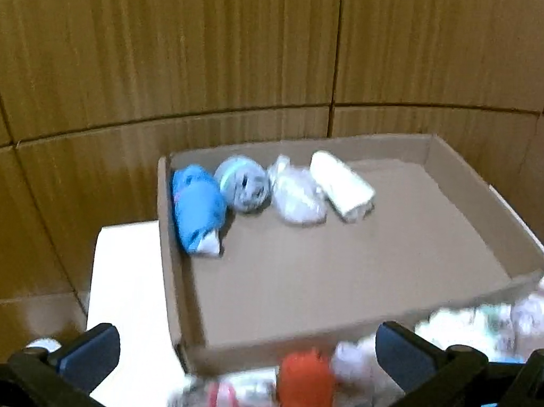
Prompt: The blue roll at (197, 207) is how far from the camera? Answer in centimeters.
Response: about 33.4 centimeters

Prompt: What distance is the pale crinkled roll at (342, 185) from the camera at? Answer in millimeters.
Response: about 358 millimeters

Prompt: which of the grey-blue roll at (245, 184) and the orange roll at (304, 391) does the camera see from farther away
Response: the grey-blue roll

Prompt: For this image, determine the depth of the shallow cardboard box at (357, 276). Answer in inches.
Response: about 11.8 inches

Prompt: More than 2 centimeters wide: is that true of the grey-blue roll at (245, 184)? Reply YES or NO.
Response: YES

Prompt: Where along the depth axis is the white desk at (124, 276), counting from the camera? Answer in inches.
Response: about 12.5 inches

